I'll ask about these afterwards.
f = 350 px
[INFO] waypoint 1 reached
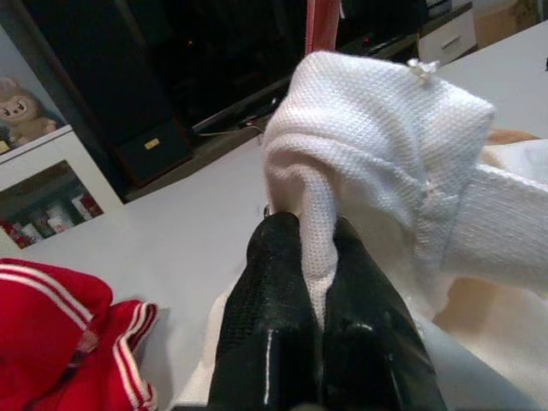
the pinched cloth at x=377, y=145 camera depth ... 7 centimetres
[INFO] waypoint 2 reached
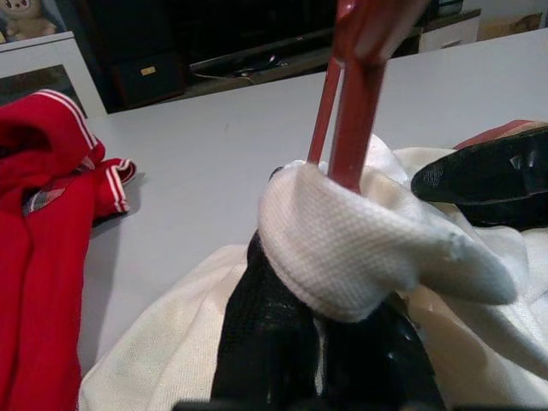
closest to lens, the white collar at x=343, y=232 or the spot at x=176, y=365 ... the white collar at x=343, y=232
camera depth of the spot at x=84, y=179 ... 32 centimetres
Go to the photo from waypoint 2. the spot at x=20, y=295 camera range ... 22 centimetres
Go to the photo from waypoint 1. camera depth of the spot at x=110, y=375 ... 22 centimetres
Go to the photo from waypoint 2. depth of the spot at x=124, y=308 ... 23 centimetres
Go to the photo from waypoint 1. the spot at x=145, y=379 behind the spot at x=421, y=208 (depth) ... 18 centimetres
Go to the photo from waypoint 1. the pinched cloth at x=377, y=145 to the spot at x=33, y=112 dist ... 145 centimetres
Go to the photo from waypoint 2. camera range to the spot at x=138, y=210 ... 36 centimetres
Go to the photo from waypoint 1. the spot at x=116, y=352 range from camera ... 24 centimetres
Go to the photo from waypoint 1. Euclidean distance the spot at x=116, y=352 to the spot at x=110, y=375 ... 2 centimetres
